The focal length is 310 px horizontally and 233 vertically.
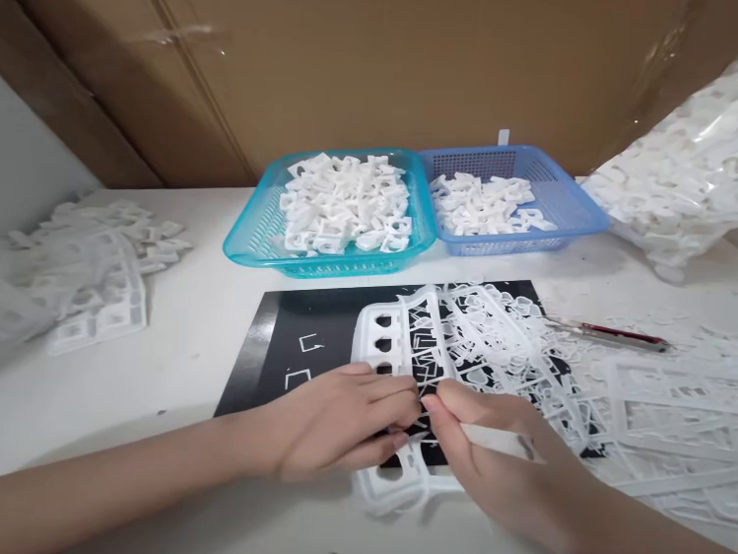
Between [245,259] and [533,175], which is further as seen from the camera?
[533,175]

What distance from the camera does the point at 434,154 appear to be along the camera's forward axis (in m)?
0.459

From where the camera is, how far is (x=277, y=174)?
1.450 feet

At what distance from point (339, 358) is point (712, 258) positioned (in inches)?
17.62

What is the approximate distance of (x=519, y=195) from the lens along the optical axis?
1.352 ft

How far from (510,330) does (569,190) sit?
10.28 inches

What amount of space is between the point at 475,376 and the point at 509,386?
0.096 feet

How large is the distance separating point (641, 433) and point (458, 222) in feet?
1.014

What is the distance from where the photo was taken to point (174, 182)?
22.46 inches

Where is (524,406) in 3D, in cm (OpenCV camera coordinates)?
(8.8, 9.8, 16.2)

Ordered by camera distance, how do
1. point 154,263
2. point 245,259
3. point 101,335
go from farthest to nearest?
point 154,263 > point 101,335 > point 245,259

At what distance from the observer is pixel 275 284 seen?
14.87 inches

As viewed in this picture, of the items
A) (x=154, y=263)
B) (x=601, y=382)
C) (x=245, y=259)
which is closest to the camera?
(x=601, y=382)

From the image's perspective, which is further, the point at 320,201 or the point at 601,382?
the point at 320,201

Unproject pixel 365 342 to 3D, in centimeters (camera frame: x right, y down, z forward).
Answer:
(-0.2, 8.1, 28.7)

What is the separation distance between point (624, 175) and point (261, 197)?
418mm

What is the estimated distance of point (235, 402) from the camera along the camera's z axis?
0.277 meters

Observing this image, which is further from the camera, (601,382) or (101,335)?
(101,335)

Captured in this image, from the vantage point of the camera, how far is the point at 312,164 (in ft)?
1.471

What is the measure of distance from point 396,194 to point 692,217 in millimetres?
327

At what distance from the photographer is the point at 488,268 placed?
0.340 meters

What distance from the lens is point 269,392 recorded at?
0.278 meters

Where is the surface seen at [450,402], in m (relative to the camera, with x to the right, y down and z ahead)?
(0.049, 0.101, 0.179)
